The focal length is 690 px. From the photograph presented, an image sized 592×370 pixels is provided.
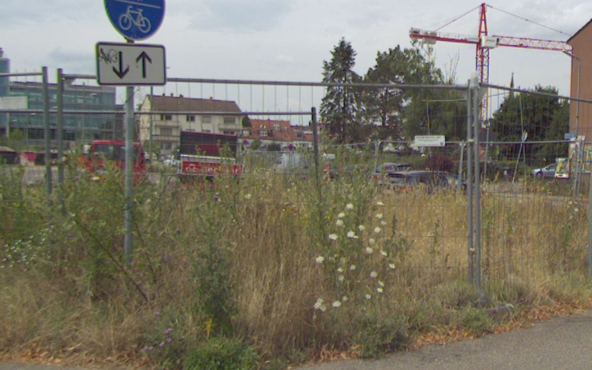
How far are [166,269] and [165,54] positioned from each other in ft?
5.67

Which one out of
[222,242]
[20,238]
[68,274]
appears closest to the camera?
[68,274]

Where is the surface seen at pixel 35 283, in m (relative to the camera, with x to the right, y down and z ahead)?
(-1.98, 0.72, 5.60)

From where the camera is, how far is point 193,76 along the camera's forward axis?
5.82 m

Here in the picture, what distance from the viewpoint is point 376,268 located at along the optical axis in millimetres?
6413

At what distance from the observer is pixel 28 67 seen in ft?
19.5

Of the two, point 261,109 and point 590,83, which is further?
point 590,83

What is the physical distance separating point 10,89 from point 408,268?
3.73 m

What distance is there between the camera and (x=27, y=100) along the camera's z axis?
6.02 meters

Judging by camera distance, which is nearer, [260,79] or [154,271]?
[154,271]

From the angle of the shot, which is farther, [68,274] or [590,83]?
[590,83]

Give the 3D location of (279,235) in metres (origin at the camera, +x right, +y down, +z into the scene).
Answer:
(-0.13, 0.44, 6.37)

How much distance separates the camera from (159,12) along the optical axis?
5882 millimetres

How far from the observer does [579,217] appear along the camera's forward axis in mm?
8040

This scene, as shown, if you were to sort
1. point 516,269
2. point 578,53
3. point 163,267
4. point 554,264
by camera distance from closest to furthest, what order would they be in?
point 163,267 → point 516,269 → point 554,264 → point 578,53

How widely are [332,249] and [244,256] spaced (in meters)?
0.71

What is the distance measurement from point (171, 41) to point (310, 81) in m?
1.16

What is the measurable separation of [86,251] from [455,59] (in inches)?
2539

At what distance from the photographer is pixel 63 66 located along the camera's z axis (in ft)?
19.3

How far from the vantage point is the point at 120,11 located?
5633 millimetres

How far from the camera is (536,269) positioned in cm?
642

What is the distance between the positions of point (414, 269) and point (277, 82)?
215cm

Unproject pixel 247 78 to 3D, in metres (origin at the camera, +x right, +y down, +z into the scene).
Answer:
(-0.39, -0.86, 5.81)
